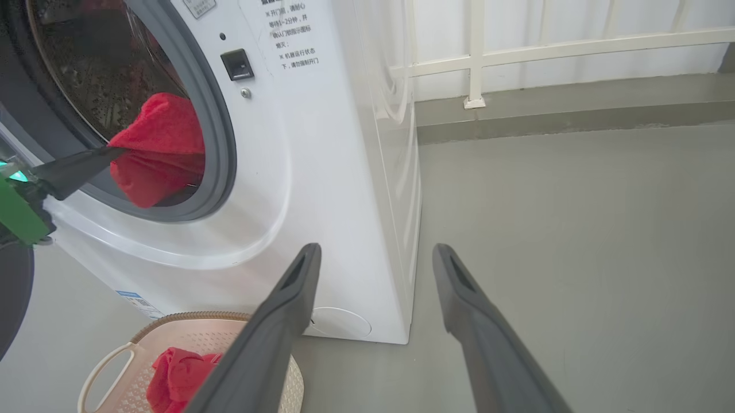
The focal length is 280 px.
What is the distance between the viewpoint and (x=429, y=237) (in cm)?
65.0

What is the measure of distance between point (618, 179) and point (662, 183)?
8.6 centimetres

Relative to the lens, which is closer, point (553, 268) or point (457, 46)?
point (553, 268)

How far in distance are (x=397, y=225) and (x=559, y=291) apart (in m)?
0.36

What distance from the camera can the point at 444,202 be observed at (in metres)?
0.74

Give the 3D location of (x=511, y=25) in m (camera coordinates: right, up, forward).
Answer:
(0.439, 0.542, 0.833)

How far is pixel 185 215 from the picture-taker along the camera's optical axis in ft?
1.19

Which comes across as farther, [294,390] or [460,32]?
[460,32]

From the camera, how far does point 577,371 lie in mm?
383

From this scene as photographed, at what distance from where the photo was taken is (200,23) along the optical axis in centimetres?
20.6

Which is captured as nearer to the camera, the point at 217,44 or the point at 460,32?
the point at 217,44

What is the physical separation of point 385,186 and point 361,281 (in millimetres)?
129

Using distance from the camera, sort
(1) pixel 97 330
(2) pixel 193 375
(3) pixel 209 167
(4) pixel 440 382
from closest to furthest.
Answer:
(3) pixel 209 167, (2) pixel 193 375, (4) pixel 440 382, (1) pixel 97 330

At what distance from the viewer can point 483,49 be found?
2.808 ft

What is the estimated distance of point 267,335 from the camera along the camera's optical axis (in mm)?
64

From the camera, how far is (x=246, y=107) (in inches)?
9.61

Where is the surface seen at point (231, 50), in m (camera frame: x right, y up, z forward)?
(-0.105, 0.119, 0.215)

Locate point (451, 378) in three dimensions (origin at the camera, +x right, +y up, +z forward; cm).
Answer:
(12.5, -25.8, 40.9)

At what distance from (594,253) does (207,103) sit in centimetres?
67.0

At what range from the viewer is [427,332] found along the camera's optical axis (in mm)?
473

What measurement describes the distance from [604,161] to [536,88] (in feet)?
1.29

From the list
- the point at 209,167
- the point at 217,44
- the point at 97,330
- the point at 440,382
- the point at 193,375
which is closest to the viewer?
the point at 217,44

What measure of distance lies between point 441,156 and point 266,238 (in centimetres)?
72.9
